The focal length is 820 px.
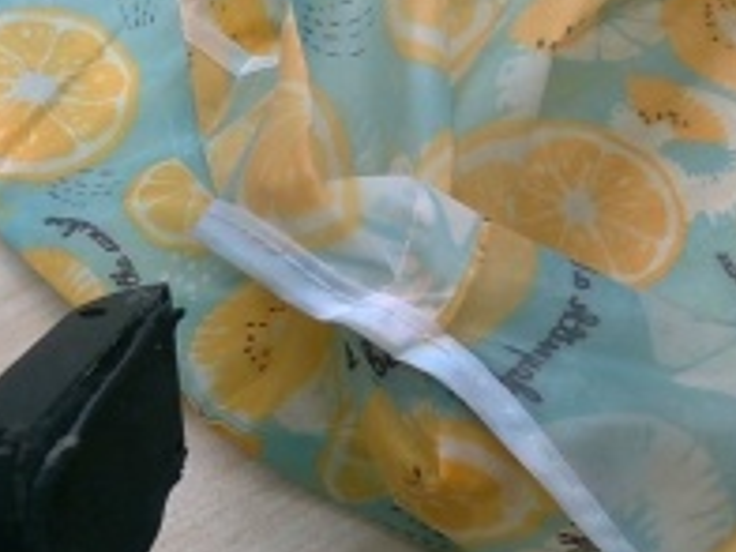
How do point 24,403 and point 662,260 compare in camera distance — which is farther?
point 662,260

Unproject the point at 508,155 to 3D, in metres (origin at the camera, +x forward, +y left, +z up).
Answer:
(0.131, -0.023, 0.019)

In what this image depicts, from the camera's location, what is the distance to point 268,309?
170mm

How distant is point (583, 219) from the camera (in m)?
0.204

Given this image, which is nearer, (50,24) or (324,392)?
(324,392)

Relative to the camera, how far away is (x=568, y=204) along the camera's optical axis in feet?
0.674

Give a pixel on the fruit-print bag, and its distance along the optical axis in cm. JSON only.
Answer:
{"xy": [662, 103], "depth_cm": 22.2}

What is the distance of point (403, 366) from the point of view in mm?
108

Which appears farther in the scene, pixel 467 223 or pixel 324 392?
pixel 324 392

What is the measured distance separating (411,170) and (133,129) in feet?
0.368

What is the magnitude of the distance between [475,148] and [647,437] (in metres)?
0.050

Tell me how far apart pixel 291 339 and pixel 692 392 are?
0.081 meters

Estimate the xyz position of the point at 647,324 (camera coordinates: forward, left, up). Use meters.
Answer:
(0.118, -0.041, -0.007)

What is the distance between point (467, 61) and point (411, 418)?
5.9cm

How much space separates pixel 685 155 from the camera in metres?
0.214

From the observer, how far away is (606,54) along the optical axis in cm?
23.0

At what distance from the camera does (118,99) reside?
0.697 feet

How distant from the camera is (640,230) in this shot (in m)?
0.202
